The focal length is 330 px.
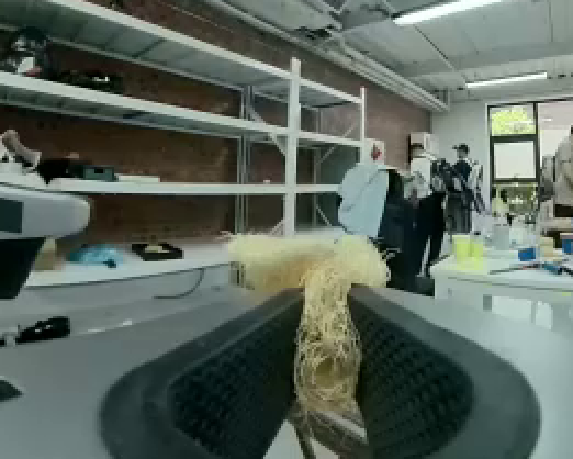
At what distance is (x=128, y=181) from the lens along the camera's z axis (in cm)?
162.7

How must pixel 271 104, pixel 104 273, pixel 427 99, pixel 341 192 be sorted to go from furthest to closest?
pixel 427 99 → pixel 271 104 → pixel 341 192 → pixel 104 273

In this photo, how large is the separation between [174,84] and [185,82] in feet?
0.321

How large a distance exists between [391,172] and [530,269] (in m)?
0.841

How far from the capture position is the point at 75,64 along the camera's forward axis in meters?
1.818

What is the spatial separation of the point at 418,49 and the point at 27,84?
4.344 m

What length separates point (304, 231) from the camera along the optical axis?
3.048 metres

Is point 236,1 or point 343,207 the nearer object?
point 343,207

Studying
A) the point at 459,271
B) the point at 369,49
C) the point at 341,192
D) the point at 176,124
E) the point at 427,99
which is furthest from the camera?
the point at 427,99

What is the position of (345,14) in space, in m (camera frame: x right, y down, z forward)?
(0.610, -2.283, 2.996)

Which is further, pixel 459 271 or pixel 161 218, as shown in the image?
pixel 161 218

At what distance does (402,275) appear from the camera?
1.753m

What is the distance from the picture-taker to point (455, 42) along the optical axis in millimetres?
3428

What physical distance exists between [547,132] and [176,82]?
5591 mm

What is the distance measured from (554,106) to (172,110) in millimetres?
5775

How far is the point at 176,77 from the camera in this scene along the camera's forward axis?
7.605ft

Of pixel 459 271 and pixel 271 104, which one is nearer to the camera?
pixel 459 271

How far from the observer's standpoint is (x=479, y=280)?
1095 millimetres

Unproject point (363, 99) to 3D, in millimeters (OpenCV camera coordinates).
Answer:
(740, -1233, 2967)

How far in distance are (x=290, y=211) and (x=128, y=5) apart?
193.3cm

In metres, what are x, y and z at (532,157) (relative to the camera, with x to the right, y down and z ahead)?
(4.120, -0.985, 4.608)

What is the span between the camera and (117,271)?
163.8 centimetres

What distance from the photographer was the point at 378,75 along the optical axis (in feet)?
12.955
